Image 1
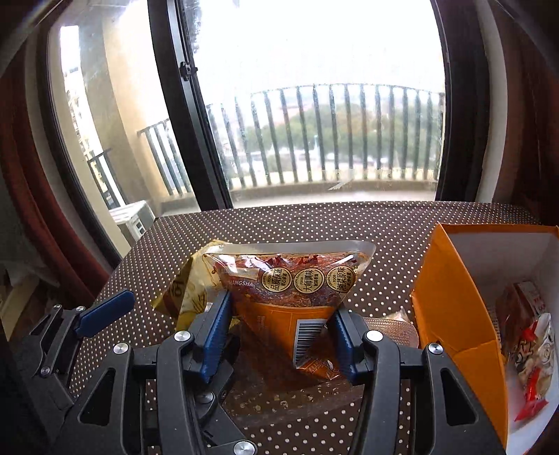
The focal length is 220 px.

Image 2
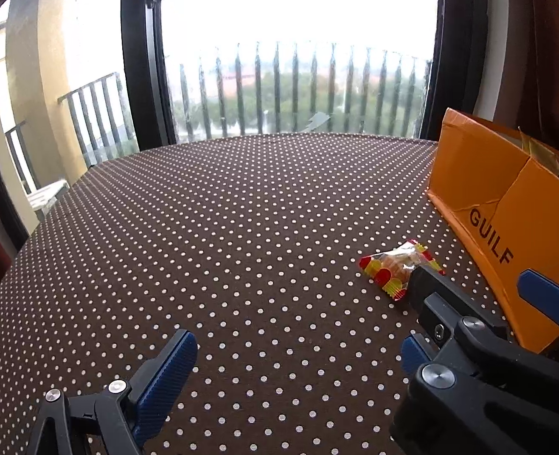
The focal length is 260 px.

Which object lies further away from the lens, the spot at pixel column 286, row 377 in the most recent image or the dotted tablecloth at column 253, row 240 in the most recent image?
the dotted tablecloth at column 253, row 240 in the most recent image
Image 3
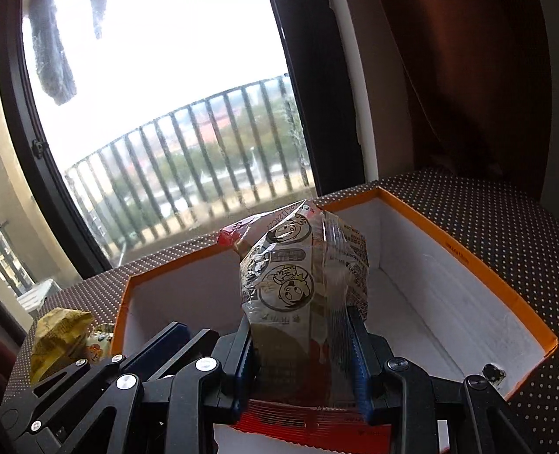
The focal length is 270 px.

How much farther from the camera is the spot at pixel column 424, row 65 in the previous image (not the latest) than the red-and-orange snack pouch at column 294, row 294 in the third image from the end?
40.4cm
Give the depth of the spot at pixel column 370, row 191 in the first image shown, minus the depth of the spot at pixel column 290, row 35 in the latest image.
13.8cm
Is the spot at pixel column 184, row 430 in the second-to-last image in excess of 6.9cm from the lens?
yes
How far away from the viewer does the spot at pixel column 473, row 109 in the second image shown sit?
approx. 47.9cm
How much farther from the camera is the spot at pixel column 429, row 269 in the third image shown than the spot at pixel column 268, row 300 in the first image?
11.9cm
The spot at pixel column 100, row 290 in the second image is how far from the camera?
approx. 17.0cm
